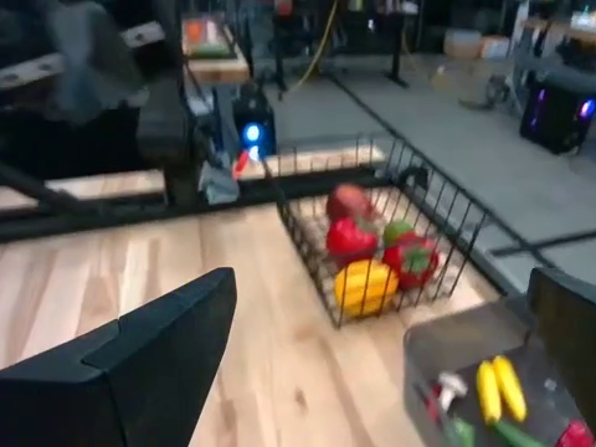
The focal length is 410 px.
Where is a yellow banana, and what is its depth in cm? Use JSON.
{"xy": [509, 385], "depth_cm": 38.7}
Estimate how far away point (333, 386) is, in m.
0.40
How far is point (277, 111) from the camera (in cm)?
355.6
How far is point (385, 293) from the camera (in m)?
0.46
